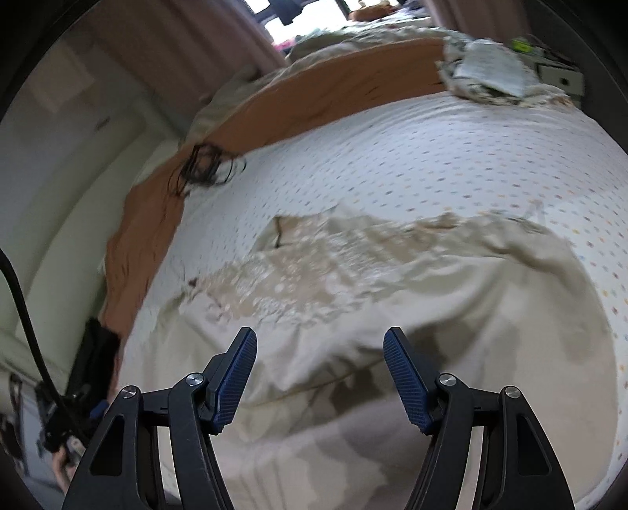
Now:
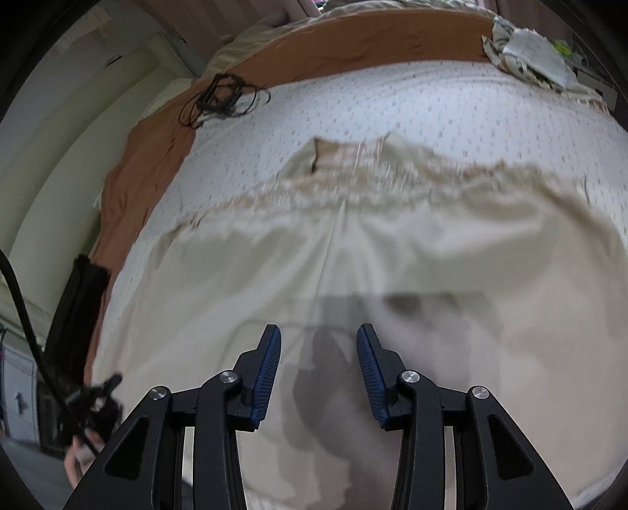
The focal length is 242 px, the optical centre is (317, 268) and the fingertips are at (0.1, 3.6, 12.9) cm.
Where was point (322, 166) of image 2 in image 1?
[284, 243]
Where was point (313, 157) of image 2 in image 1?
[275, 236]
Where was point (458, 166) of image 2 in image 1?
[402, 226]
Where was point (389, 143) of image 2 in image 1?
[336, 217]
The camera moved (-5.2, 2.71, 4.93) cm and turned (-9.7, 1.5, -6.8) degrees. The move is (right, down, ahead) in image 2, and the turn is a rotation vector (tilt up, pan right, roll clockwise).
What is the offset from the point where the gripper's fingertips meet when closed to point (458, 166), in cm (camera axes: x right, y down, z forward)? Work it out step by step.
Same point in image 1: (402, 226)
Lens distortion: too large to triangulate
Depth by eye ≈ 21.4 cm
Right of the camera ≈ 15.4 cm
Down from the camera ≈ -11.1 cm
Offset = (right, down, depth) - fingertips = (15.4, -11.1, 21.4) - (0.1, 3.6, 12.9) = (15.3, -14.7, 8.5) cm
Is that point where the fingertips would close? no
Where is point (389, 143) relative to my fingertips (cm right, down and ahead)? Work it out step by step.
Same point in image 1: (336, 217)
Lens distortion: too large to triangulate
Depth by eye ≈ 25.9 cm
Right of the camera ≈ 8.9 cm
Down from the camera ≈ -15.3 cm
Offset = (right, down, depth) - fingertips = (8.9, -15.3, 25.9) - (0.1, 3.6, 12.9) = (8.8, -18.9, 13.0) cm
Is that point where the fingertips would close? no
